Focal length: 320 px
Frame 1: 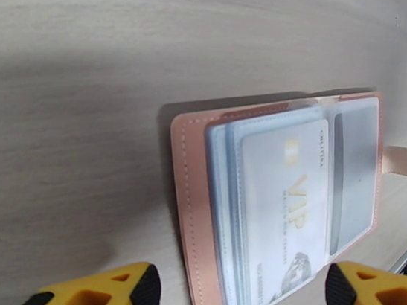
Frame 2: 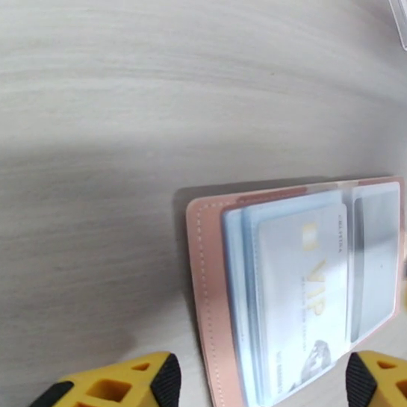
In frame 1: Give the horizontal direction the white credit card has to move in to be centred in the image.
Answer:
left
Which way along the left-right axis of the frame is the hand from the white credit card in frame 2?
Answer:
left
